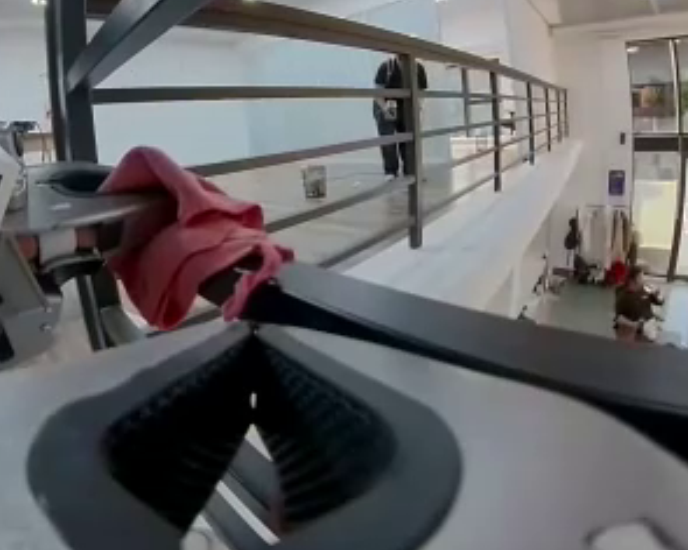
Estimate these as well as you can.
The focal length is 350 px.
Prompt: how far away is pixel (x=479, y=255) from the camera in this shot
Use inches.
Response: 60.6

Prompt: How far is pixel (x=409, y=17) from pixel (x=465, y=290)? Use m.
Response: 4.310

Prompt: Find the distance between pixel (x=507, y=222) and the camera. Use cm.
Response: 201.9

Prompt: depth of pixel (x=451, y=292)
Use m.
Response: 1.253

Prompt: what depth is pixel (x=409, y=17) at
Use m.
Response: 3.942

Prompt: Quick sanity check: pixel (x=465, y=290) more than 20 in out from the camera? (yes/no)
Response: yes

